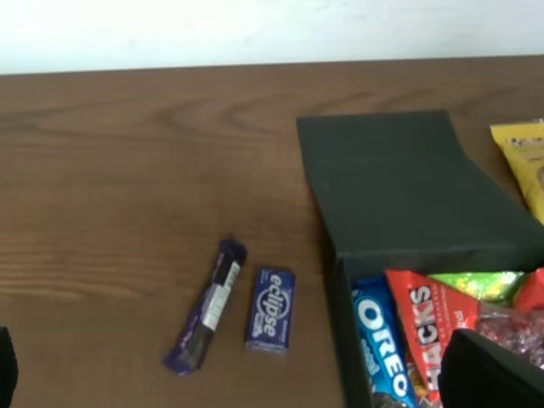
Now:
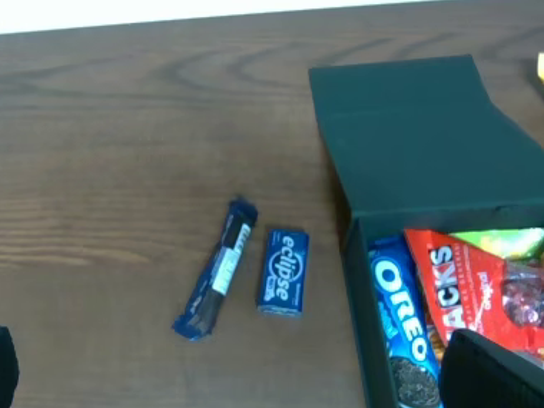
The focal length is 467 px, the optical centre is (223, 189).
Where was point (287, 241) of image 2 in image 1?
[274, 279]
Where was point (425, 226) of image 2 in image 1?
[405, 267]
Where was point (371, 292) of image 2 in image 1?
[355, 329]
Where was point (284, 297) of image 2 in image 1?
[271, 333]
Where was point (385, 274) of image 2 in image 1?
[368, 312]
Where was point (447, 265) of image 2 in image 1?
[426, 304]
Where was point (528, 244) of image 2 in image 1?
[501, 286]
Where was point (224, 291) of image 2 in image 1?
[213, 326]
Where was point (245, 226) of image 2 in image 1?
[235, 265]
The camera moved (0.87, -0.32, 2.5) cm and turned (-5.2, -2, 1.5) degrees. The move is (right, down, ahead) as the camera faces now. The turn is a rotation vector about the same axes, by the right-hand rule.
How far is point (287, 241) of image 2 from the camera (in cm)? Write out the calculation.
Match in image 1: (274, 279)
Lens distortion: small
Without the rotation = (274, 279) rotated by (5.2, 2, -1.5) degrees = (292, 234)
Shift in y = 234 − 241 = -7 px, too small to triangulate
Estimated depth ≈ 44.5 cm
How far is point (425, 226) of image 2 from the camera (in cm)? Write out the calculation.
Match in image 1: (405, 267)
Lens distortion: small
Without the rotation = (405, 267) rotated by (5.2, 2, -1.5) degrees = (423, 220)
Shift in y = 220 − 226 = -6 px, too small to triangulate
Estimated depth ≈ 40.1 cm
